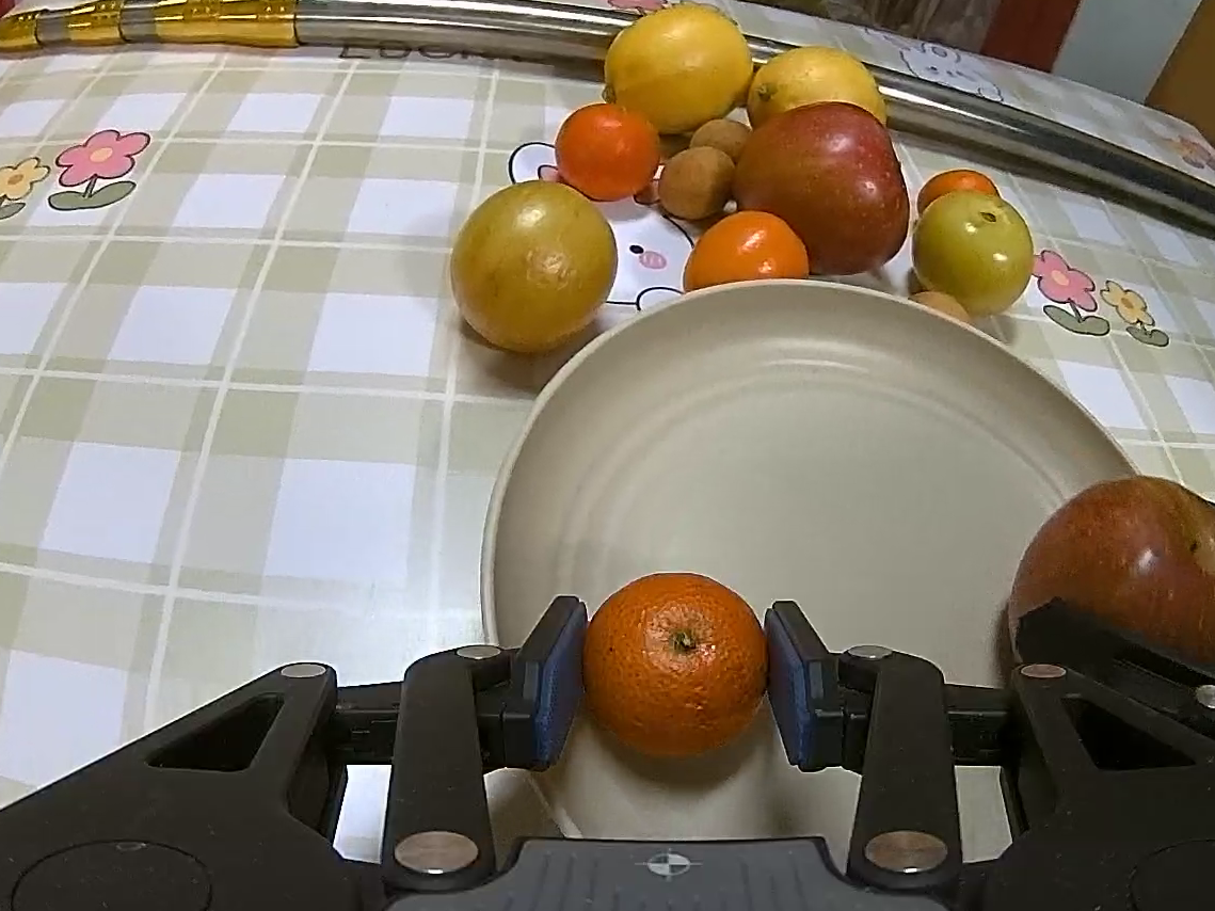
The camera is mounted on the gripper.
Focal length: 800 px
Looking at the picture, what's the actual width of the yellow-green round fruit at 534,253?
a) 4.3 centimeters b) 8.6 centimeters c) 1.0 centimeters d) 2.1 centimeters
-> a) 4.3 centimeters
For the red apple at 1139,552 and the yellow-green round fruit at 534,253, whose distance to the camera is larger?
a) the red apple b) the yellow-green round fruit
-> b) the yellow-green round fruit
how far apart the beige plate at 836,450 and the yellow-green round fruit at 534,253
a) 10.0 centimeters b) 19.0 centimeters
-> a) 10.0 centimeters
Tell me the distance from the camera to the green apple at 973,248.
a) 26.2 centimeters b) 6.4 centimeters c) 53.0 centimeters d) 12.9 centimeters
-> a) 26.2 centimeters
